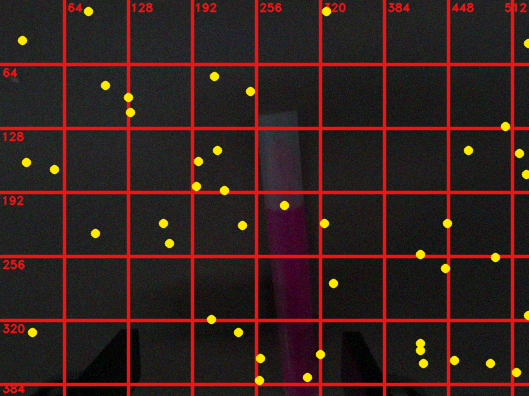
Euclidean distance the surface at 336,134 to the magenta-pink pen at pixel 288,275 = 58 mm
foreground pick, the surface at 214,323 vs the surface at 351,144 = The surface at 351,144
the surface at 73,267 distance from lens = 165 mm
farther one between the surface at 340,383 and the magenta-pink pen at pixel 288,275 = The surface at 340,383
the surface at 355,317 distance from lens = 166 mm
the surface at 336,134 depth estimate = 144 mm
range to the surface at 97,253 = 163 mm
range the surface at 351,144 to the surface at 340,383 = 114 mm
